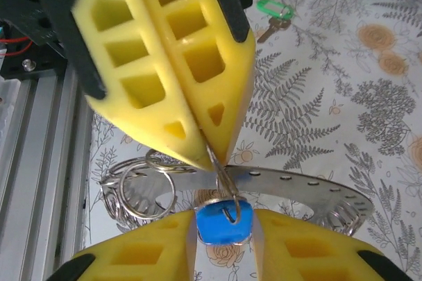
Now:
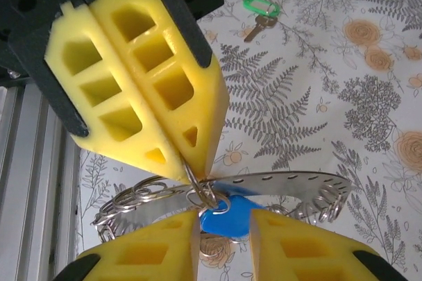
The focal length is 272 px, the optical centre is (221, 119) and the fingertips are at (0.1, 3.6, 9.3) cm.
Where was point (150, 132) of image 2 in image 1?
[173, 103]
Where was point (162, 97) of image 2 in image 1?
[189, 68]
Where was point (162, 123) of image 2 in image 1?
[187, 95]
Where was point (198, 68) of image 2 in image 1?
[232, 41]
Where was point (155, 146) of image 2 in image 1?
[177, 118]
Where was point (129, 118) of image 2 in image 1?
[151, 88]
